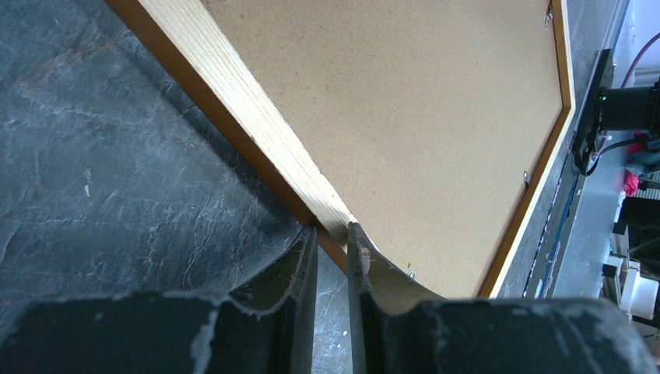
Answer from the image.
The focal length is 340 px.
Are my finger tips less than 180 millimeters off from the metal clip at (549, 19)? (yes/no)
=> No
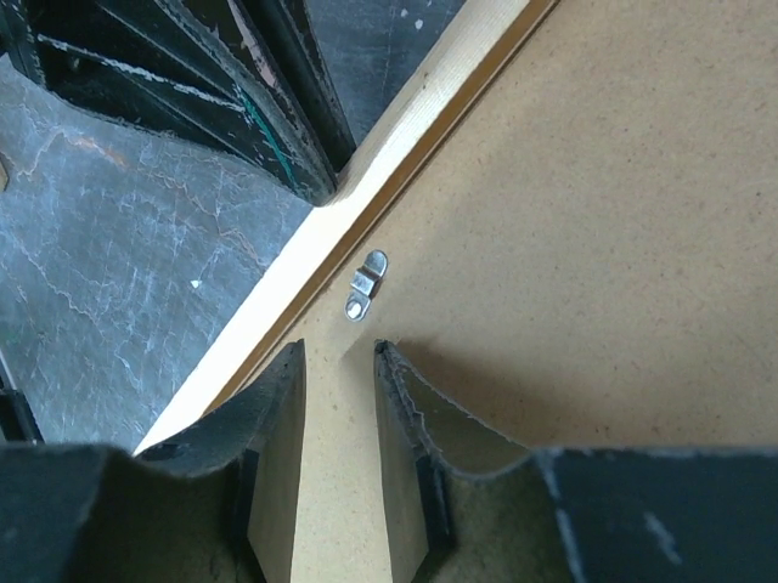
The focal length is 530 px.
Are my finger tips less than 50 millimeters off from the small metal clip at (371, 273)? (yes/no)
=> Yes
